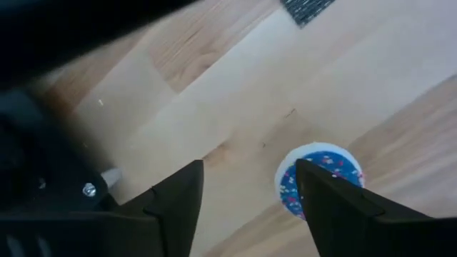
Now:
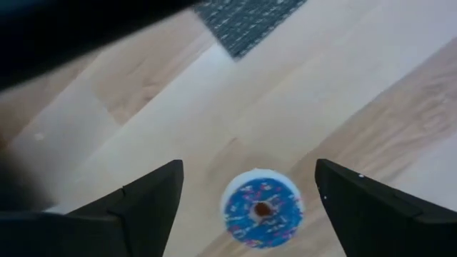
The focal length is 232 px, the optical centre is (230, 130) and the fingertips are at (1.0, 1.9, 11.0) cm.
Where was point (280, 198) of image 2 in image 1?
[343, 173]
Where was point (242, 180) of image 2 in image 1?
[301, 154]
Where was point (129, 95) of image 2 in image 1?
[186, 64]
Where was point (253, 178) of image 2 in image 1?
[313, 151]
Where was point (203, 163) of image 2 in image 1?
[260, 133]
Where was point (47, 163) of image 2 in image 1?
[106, 129]
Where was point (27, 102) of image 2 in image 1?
[90, 70]
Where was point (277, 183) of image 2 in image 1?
[339, 157]
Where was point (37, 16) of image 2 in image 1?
out of view
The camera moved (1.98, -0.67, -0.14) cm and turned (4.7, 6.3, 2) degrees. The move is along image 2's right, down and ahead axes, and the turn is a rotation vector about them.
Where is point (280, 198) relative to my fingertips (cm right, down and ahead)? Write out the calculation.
Match in image 1: (343, 173)
Lens distortion: small
Without the rotation = (343, 173) rotated by (-4.7, -6.3, -2) degrees = (316, 187)
Parallax in x = 316 - 280 = 36 px
Pixels from centre = 316 - 230 = 86 px
Depth = (focal length * move right - pixels from centre * move ahead) / parallax = (232 * 1.98 - 86 * (-0.14)) / 36 = (459.36 - (-12.04)) / 36 = 471.4 / 36 = 13.1 cm
Right of the camera = (x - centre x) * depth / focal length = (280 - 230) * 13.1 / 232 = 2.8 cm
Down from the camera = (y - centre y) * depth / focal length = (198 - 130) * 13.1 / 232 = 3.8 cm
From the fingertips = (right, down, depth) - fingertips = (2.8, 3.8, 13.1) - (1.0, 1.9, 11.0) = (1.8, 1.9, 2.1) cm
Between the fingers? no
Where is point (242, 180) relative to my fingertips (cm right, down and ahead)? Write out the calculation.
Match in image 1: (301, 154)
Lens distortion: small
Without the rotation = (301, 154) rotated by (-4.7, -6.3, -2) degrees = (276, 171)
Parallax in x = 276 - 242 = 34 px
Pixels from centre = 276 - 230 = 46 px
Depth = (focal length * move right - pixels from centre * move ahead) / parallax = (232 * 1.98 - 46 * (-0.14)) / 34 = (459.36 - (-6.44)) / 34 = 465.8 / 34 = 13.7 cm
Right of the camera = (x - centre x) * depth / focal length = (242 - 230) * 13.7 / 232 = 0.7 cm
Down from the camera = (y - centre y) * depth / focal length = (180 - 130) * 13.7 / 232 = 3.0 cm
From the fingertips = (right, down, depth) - fingertips = (0.7, 3.0, 13.7) - (1.0, 1.9, 11.0) = (-0.3, 1.1, 2.7) cm
Between the fingers? no
